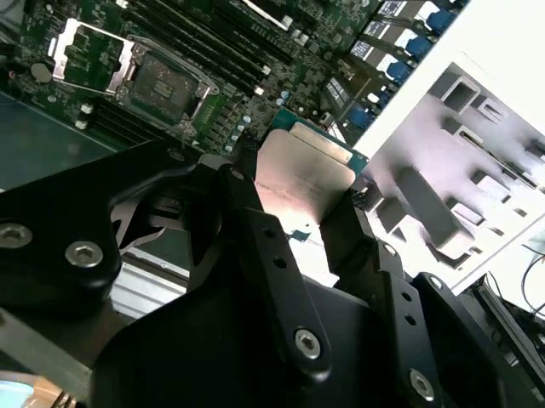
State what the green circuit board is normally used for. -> It connects electronic components so they can work together in a computer.
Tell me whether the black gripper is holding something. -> Yes, the gripper is holding a flat metallic piece.
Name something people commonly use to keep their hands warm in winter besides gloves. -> Mittens
Checking: how far is the cpu at column 302, row 178 from my camera right now in cm? -> Roughly 14.4 cm.
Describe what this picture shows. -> A black gripper holds a flat silver chip with a green edge near a green computer circuit board, with a pale slotted tray on the right.
